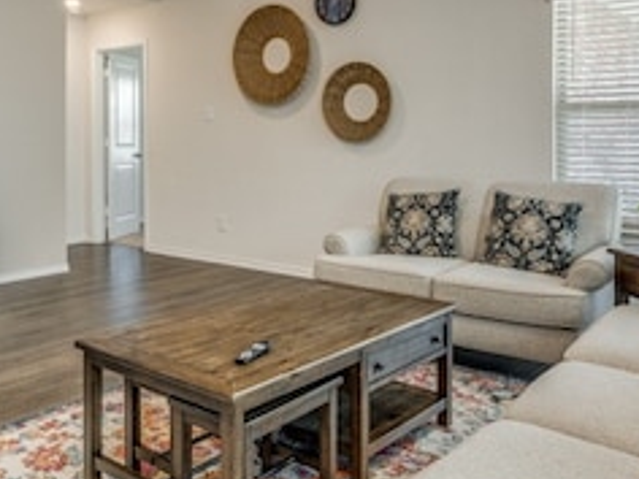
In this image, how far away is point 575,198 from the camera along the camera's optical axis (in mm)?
4150

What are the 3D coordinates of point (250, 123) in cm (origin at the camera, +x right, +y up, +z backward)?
(-61, 102, -608)

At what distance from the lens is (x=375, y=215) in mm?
5526

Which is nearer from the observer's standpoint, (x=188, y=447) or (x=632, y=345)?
(x=188, y=447)

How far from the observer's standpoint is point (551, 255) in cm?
399

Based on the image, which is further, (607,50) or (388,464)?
(607,50)

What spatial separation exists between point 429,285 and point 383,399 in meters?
0.91

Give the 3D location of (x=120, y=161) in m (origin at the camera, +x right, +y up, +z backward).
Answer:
(-2.18, 0.87, -7.64)

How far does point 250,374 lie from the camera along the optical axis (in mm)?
2156

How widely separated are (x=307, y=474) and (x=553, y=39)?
10.5 feet

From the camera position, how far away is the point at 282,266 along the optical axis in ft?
20.0

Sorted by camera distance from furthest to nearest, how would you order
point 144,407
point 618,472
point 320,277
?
point 320,277
point 144,407
point 618,472

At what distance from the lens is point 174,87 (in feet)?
21.4

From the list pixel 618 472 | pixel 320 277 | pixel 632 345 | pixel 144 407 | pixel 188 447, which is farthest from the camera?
pixel 320 277

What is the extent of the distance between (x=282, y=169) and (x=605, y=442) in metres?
4.22

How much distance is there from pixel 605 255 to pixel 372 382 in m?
1.79

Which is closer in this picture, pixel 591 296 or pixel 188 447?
pixel 188 447

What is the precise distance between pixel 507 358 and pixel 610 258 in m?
0.71

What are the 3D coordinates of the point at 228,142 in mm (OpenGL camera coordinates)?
(-815, 876, -6242)

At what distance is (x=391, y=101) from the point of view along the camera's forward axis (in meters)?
5.27

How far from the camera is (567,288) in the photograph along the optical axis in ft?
11.9

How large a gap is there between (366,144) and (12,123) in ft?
9.00

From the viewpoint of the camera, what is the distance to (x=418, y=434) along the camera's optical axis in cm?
309
